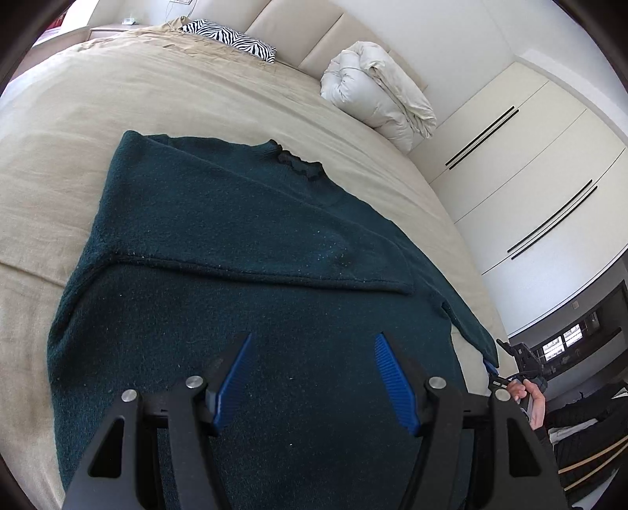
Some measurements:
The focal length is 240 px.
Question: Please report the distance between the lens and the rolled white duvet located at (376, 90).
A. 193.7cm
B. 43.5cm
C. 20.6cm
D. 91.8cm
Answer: D

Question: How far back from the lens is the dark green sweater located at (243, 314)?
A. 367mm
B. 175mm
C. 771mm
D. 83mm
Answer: B

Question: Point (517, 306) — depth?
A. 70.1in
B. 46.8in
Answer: B

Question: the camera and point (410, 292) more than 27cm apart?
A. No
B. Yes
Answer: B

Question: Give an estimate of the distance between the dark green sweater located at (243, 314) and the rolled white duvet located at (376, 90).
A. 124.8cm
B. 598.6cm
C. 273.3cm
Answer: A

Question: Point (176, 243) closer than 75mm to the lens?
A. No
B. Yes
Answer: A

